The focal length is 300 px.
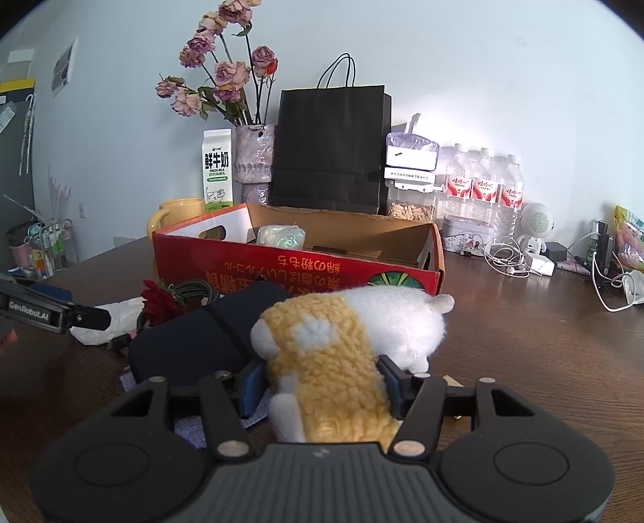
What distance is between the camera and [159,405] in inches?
2.72

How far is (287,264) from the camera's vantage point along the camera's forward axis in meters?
0.275

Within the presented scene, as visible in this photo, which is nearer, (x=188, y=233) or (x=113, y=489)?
(x=113, y=489)

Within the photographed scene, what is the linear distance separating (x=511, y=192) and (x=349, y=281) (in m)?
0.525

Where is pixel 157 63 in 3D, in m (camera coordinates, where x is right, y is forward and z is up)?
(-0.635, 0.764, 0.868)

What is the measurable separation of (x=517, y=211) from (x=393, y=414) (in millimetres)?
658

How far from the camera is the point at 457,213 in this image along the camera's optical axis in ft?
1.997

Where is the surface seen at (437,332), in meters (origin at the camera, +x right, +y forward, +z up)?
(0.062, 0.152, -0.023)

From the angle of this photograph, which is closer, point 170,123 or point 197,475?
point 197,475

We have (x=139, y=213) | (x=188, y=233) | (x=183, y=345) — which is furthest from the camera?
(x=139, y=213)

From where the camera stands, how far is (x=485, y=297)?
1.212ft

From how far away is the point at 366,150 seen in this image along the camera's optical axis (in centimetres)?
57.2

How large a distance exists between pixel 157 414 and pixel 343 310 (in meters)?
0.096

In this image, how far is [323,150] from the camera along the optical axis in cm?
61.1

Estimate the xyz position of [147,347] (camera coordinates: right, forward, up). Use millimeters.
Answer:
(-118, 175, -39)

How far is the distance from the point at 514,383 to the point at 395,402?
184 millimetres

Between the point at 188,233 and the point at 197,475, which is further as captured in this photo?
the point at 188,233

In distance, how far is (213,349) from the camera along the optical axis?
18.4 cm

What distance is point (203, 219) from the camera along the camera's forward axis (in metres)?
0.413

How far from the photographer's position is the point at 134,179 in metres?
1.003

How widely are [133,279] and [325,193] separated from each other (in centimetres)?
43.8

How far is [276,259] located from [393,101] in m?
0.574

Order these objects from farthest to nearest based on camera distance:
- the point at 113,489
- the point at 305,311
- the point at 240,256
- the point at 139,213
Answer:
the point at 139,213, the point at 240,256, the point at 305,311, the point at 113,489
